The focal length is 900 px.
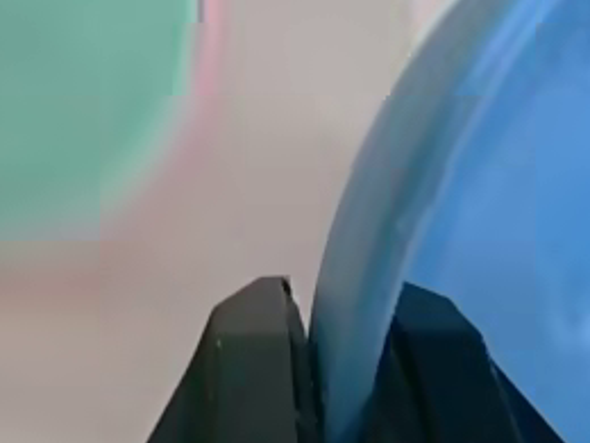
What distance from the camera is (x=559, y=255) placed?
0.119 m

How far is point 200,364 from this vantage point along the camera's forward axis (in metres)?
0.074

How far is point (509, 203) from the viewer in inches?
4.50

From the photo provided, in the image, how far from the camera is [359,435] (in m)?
0.072

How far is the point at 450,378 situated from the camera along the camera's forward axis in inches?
2.84

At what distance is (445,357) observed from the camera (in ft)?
0.244

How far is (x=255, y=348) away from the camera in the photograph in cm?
7.5

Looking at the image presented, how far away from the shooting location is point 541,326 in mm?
121
